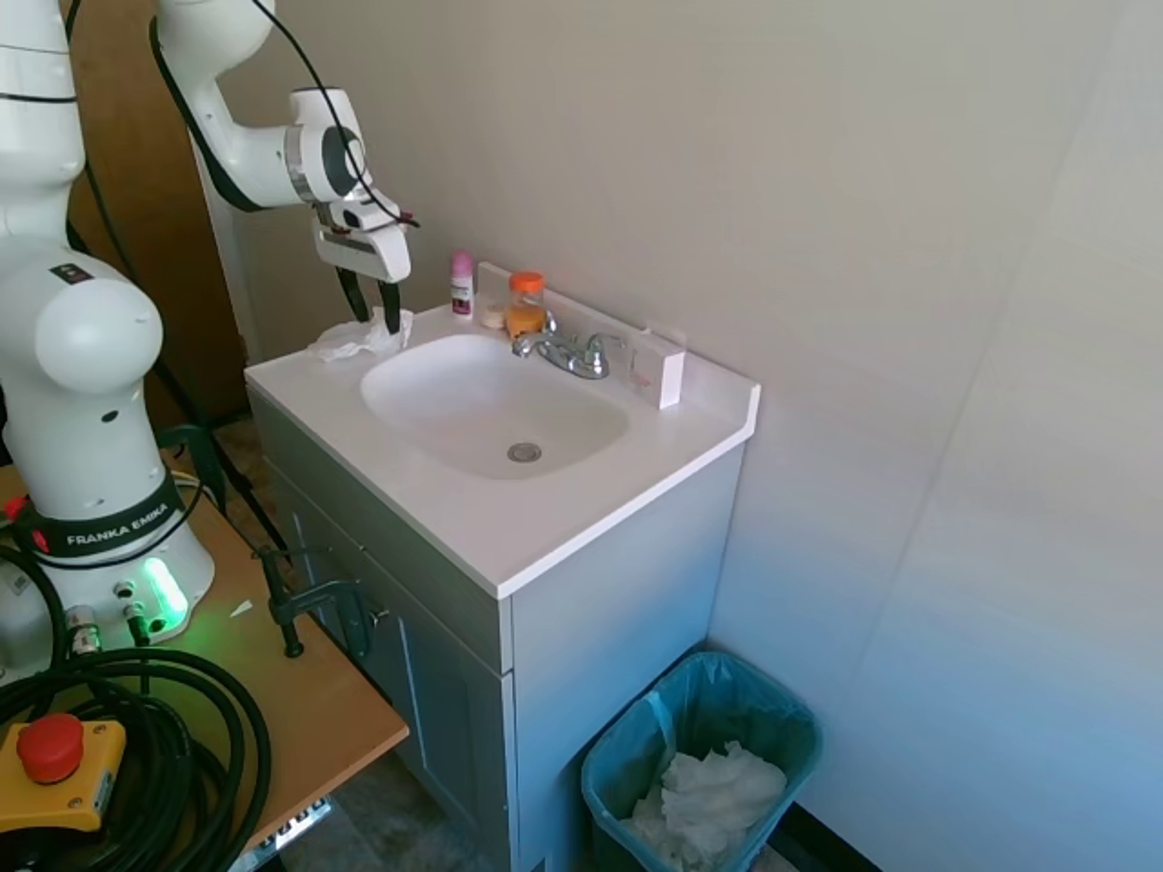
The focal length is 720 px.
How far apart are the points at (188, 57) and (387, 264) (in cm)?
33.8
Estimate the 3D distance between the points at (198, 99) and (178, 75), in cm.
3.5
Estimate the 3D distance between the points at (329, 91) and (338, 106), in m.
0.020
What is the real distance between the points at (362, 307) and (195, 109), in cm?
39.6
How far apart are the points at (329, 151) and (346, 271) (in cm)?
25.9
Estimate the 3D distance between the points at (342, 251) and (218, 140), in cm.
25.0
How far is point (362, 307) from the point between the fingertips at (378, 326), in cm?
4.5
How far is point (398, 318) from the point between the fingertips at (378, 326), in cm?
5.6
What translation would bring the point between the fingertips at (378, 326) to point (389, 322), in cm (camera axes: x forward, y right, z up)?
-4.8, 3.0, -0.2
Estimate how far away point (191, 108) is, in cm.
80.4
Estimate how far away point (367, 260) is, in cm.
104.2
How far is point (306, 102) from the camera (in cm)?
92.2
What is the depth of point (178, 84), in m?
0.775
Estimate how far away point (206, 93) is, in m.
0.797
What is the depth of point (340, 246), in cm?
107.7
